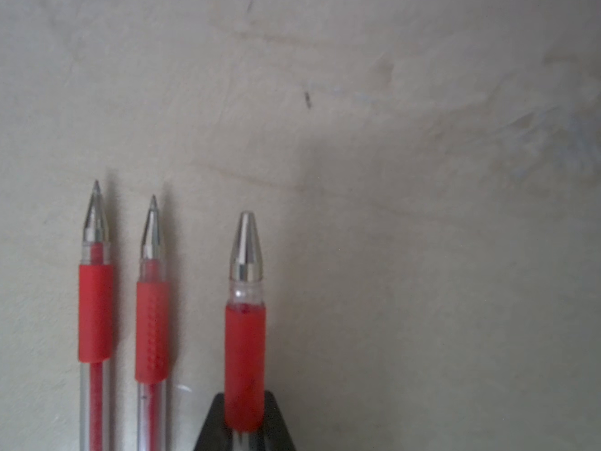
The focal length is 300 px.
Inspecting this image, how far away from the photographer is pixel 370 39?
10.6cm

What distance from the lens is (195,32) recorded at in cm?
10.3

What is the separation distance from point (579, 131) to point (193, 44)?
12.1cm

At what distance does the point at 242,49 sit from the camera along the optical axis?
0.104 m

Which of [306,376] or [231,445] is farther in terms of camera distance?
[306,376]

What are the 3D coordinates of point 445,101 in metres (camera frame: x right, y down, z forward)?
(0.043, -0.035, 0.106)

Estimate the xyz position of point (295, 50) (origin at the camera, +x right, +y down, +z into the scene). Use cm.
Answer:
(-0.3, -5.4, 10.5)

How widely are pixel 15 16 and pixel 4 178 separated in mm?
57

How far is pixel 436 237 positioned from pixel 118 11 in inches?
5.09

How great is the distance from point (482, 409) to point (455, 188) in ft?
0.206

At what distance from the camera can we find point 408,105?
10.6 cm

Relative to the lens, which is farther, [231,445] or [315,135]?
[315,135]

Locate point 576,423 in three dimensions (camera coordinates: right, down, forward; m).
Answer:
(0.078, 0.054, 0.103)

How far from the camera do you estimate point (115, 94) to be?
0.328 ft

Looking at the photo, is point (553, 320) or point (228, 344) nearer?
point (228, 344)

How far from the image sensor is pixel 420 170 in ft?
0.343

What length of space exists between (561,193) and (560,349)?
0.043 m

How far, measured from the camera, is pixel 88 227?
92 millimetres

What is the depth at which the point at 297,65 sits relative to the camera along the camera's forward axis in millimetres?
104

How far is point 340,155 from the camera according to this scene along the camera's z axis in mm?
103

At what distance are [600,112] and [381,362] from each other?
0.307 ft
